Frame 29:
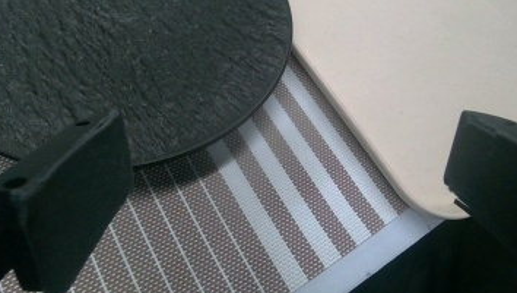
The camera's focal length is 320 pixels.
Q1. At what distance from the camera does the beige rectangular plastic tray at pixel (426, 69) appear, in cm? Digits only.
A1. 23.3

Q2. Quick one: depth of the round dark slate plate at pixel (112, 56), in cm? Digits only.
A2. 19.4

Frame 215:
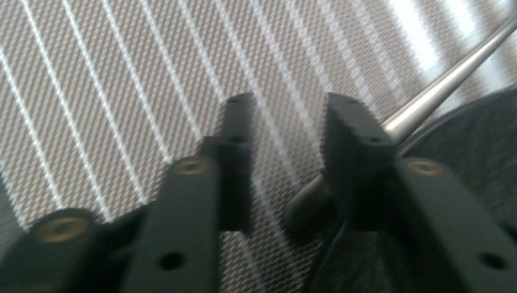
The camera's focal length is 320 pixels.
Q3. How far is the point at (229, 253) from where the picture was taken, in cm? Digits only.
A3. 10.8

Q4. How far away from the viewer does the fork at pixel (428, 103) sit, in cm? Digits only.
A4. 12.0

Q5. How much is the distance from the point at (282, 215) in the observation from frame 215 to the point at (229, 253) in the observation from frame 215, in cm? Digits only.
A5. 2.2

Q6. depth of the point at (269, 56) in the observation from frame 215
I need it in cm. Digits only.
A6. 11.8

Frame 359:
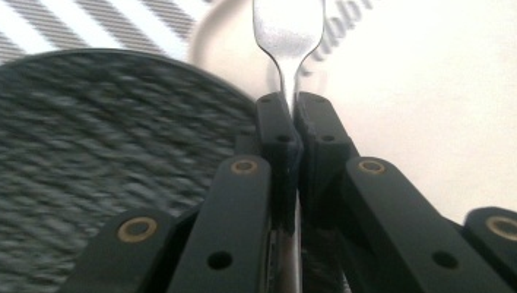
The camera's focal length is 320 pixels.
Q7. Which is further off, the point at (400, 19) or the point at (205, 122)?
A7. point at (400, 19)

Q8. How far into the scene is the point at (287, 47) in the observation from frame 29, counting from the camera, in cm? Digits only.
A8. 19.7

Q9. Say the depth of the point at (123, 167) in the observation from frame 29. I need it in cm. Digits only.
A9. 8.3

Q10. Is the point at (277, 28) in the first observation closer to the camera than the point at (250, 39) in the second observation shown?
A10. No

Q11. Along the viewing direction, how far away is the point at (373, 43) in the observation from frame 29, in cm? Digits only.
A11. 23.7

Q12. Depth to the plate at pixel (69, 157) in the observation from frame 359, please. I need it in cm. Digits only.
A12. 14.0

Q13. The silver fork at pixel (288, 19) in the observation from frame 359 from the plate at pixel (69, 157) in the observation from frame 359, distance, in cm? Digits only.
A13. 11.0

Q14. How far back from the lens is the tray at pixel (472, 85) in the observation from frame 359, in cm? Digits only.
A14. 17.5

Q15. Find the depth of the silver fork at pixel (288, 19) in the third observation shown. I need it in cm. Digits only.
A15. 10.4

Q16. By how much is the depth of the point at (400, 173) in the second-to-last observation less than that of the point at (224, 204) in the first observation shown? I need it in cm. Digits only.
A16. 10.3

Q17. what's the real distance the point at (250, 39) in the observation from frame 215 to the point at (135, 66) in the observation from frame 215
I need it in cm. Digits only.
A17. 4.2

